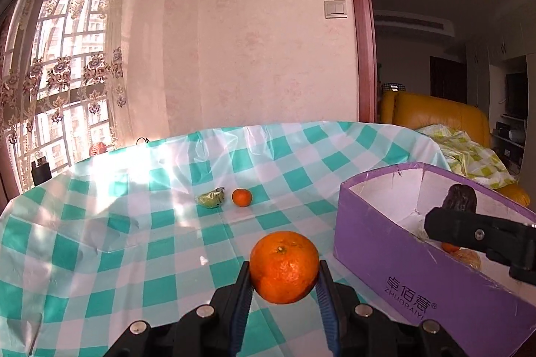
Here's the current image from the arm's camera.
Could you tell me the width of the orange at (283, 260)?

Probably around 33 mm.

Farther one, the orange at (283, 260) or the fruit at (242, 196)?

The fruit is farther.

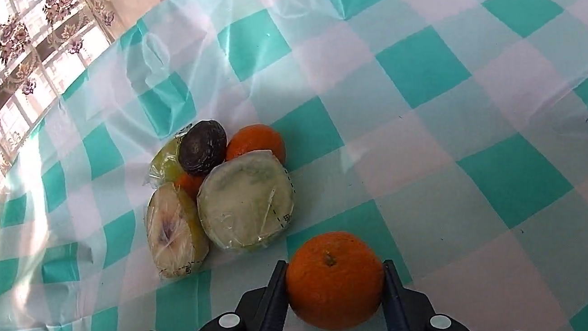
Farther one, the dark round fruit or the orange at (333, 279)?

The dark round fruit is farther.

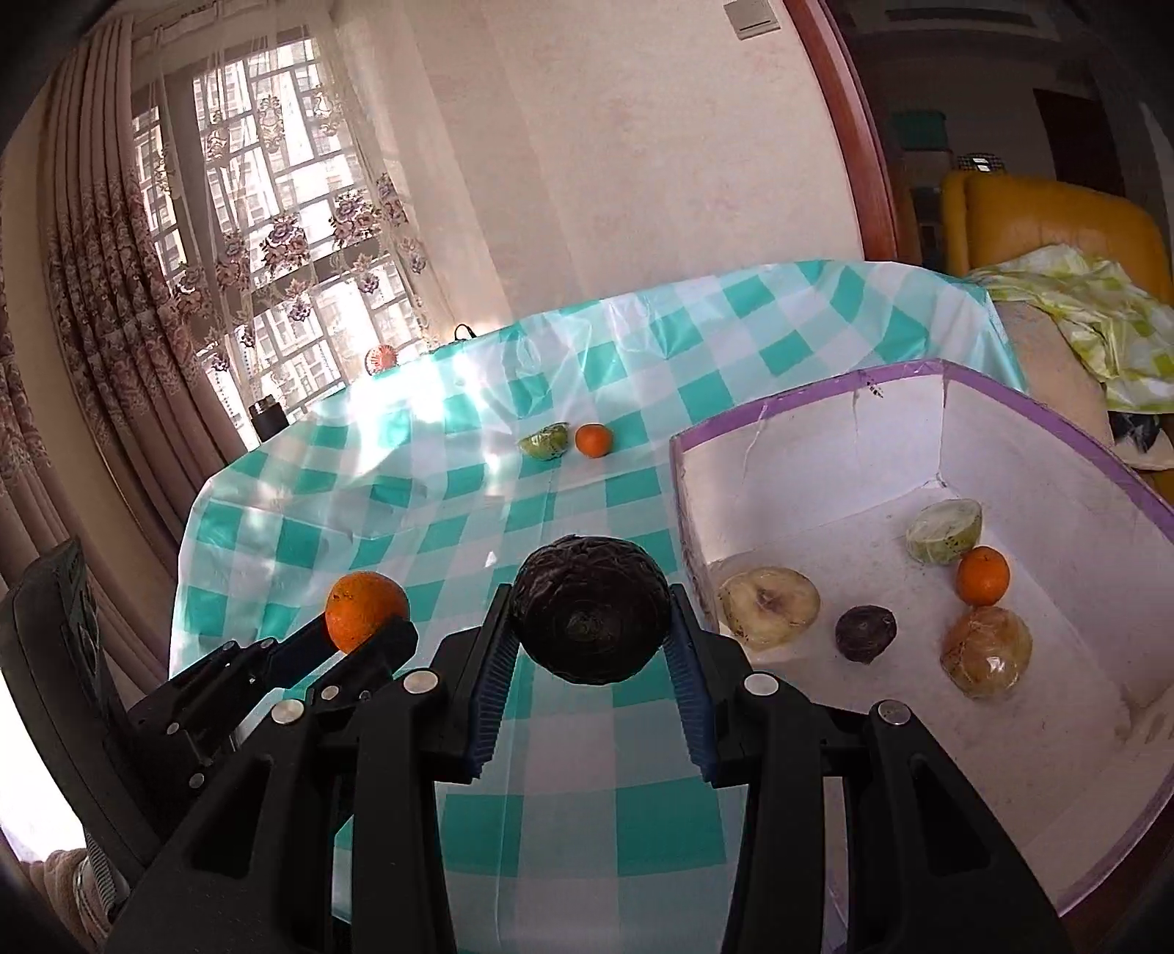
Farther one, the box at (813, 478) or the dark round fruit at (866, 630)?

The box is farther.

